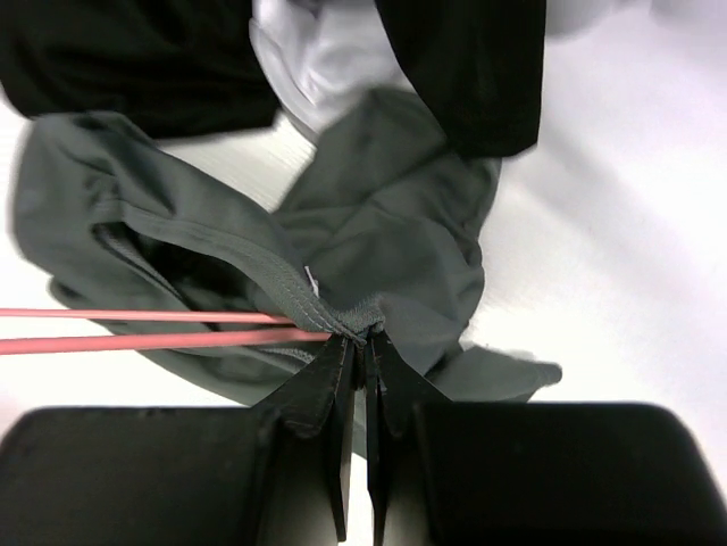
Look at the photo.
i need the depth for the spot at pixel (691, 253)
In mm, please. A rough figure will do. Leave out the unit. 320
am i right that the spot at pixel (461, 88) is further from camera than the t-shirt located at (398, 228) No
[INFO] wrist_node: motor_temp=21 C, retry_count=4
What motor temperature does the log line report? The log line reports a motor temperature of 21 C.
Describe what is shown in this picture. A black gripper is pinching the edge of a crumpled dark grey-green garment, with black and white fabric nearby and two thin reddish rods or cords coming in from the left.
Give me the range from the camera to the spot at pixel (613, 289). In mm, please. A rough figure will do. Leave out the unit. 322
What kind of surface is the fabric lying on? It is lying on a plain white surface.
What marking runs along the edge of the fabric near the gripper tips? A line of stitching
